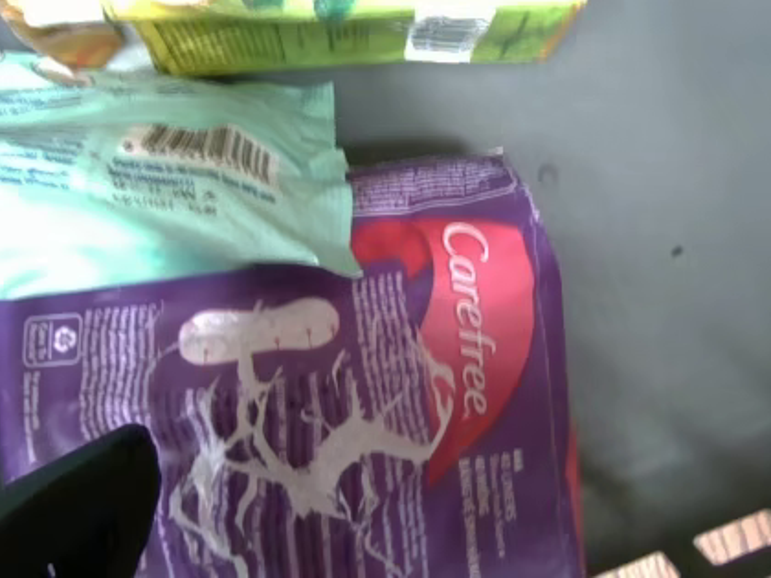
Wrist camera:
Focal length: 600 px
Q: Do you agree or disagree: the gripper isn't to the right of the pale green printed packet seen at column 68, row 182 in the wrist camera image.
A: disagree
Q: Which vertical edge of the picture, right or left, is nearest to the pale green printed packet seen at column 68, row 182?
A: left
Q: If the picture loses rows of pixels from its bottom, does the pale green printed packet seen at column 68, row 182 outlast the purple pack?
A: yes
